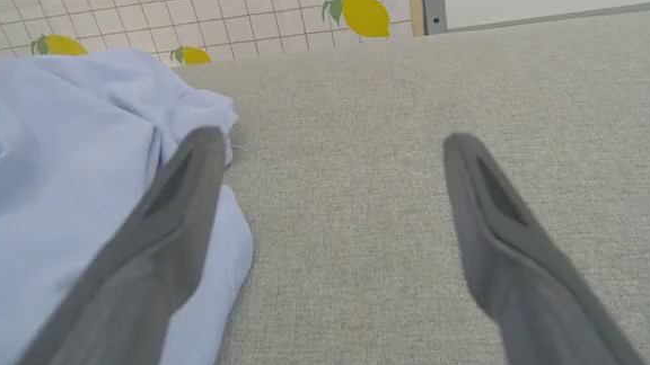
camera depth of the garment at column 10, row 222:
0.262 meters
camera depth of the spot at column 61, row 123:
0.328 meters
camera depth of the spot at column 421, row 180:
0.311 meters
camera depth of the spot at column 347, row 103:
0.394 meters
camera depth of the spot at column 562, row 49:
0.417 meters
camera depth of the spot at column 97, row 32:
1.026 meters
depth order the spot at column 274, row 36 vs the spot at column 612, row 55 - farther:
the spot at column 274, row 36
